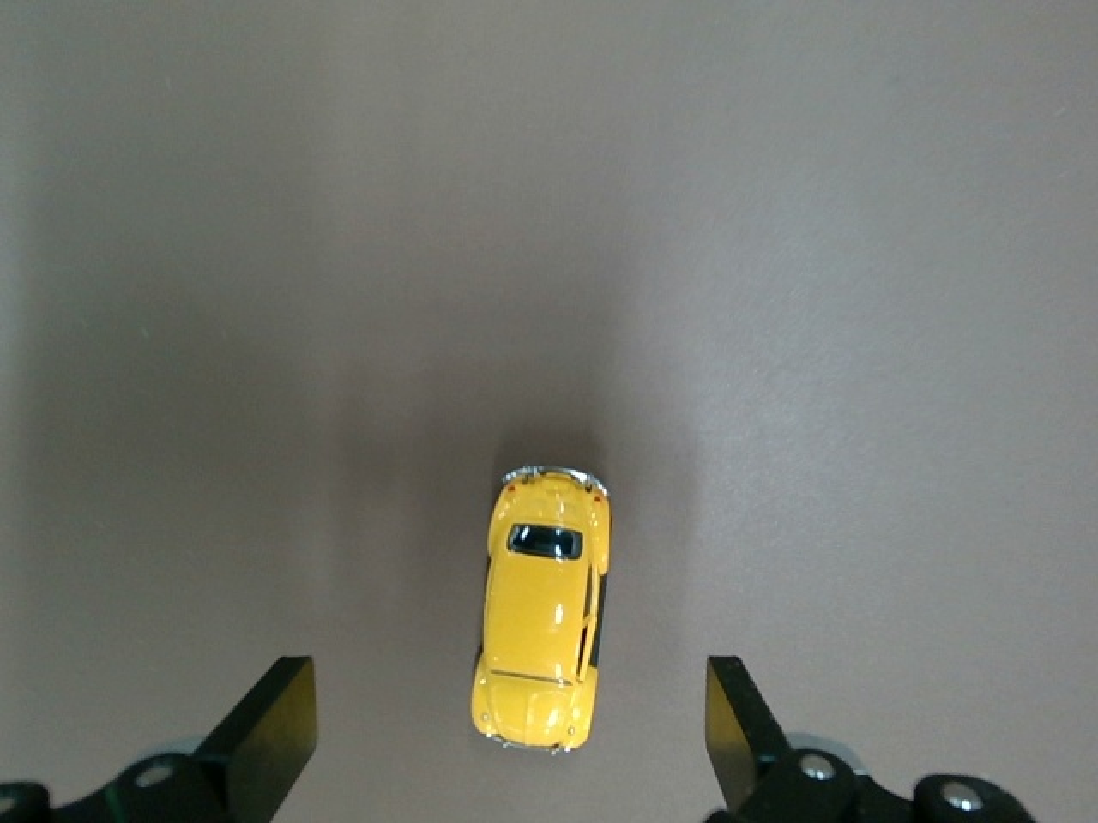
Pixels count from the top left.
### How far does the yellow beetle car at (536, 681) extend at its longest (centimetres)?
10.0

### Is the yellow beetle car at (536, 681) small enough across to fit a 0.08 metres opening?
yep

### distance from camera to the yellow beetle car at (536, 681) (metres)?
0.233

